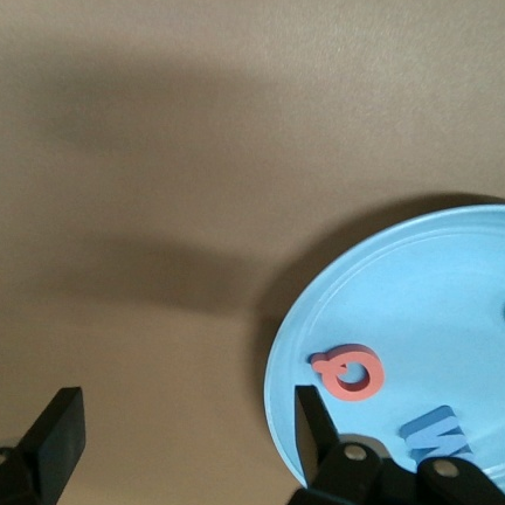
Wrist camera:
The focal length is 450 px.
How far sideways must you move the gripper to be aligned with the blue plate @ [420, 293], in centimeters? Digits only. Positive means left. -11.4
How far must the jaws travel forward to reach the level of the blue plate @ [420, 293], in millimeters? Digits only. 68
